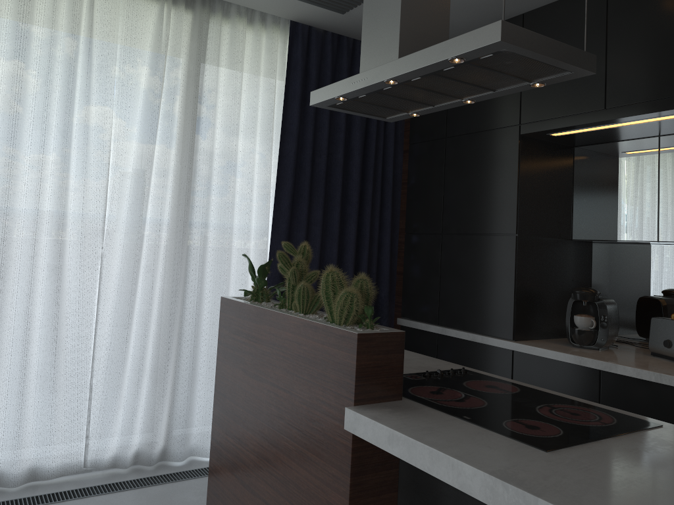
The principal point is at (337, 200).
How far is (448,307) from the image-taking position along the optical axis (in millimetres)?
3486

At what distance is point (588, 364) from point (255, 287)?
61.6 inches

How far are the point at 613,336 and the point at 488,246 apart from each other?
775 millimetres

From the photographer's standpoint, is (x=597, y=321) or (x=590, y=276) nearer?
(x=597, y=321)

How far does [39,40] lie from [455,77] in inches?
81.0

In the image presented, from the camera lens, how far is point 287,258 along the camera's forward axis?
83.5 inches

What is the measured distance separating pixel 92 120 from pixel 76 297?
2.94ft

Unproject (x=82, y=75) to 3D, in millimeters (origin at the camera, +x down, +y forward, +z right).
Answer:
(-635, 2940, -1286)

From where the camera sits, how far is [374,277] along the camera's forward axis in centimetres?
380

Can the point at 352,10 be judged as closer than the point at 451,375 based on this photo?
No

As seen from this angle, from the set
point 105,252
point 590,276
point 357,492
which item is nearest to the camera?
point 357,492

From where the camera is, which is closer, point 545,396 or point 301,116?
point 545,396

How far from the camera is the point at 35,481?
280 centimetres

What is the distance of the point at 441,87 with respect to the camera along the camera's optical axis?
212cm

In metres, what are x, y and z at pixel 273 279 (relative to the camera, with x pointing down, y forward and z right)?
(0.46, 3.41, -0.37)

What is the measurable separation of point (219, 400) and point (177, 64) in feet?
5.88

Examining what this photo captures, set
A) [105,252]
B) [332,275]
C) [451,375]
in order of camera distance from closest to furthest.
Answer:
1. [332,275]
2. [451,375]
3. [105,252]

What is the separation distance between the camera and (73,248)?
2900 millimetres

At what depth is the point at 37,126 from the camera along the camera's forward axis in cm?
283

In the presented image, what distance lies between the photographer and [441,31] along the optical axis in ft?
7.46

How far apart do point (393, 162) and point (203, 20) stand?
1495 millimetres

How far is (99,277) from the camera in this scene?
2937mm

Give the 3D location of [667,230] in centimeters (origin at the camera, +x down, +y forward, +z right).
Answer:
(15, 292, 166)
